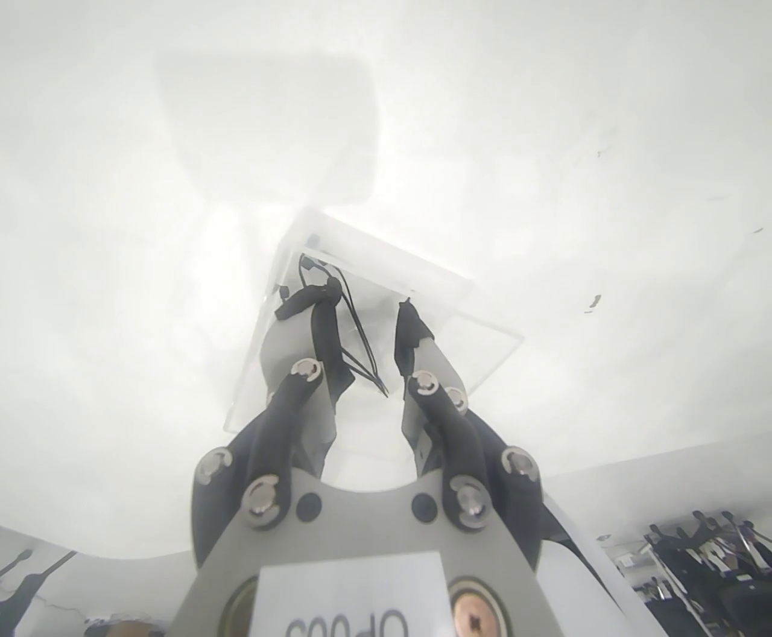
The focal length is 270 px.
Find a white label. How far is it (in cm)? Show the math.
Location: (389, 596)
Edge pixels: (257, 594), (447, 594)
Size in the image = 447 − 257 = 190 px
Actual size ≈ 3.4 cm
Distance from the camera = focal length × actual size ÷ size in the image = 270 × 3.4 ÷ 190 = 4.8 cm
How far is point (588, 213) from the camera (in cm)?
12.1
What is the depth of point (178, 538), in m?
0.267
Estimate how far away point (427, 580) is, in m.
0.049
